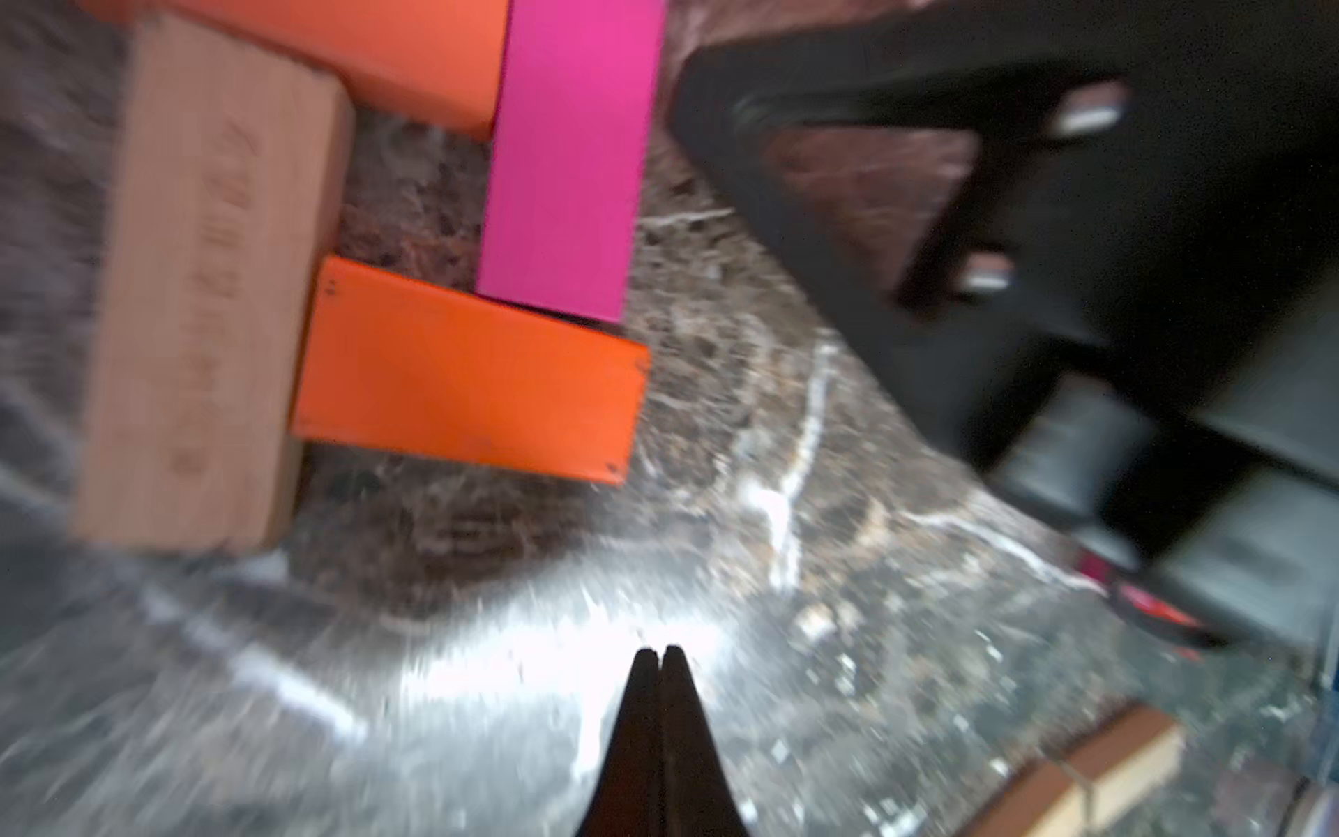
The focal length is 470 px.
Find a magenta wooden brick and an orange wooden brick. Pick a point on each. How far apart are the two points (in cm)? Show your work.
Magenta wooden brick: pixel (573, 151), depth ~ 8.9 cm
Orange wooden brick: pixel (346, 50), depth ~ 7.5 cm
Offset in the image plane ~ 3.5 cm
Depth offset = 8.9 - 7.5 = 1.4 cm
Straight-line distance = sqrt(offset in the image plane**2 + depth offset**2) = sqrt(3.5**2 + 1.4**2) = 3.8 cm
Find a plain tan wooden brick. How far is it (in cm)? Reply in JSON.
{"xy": [197, 291], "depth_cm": 7.1}
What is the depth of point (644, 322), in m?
0.12
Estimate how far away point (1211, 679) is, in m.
0.28
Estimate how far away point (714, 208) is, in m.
0.12
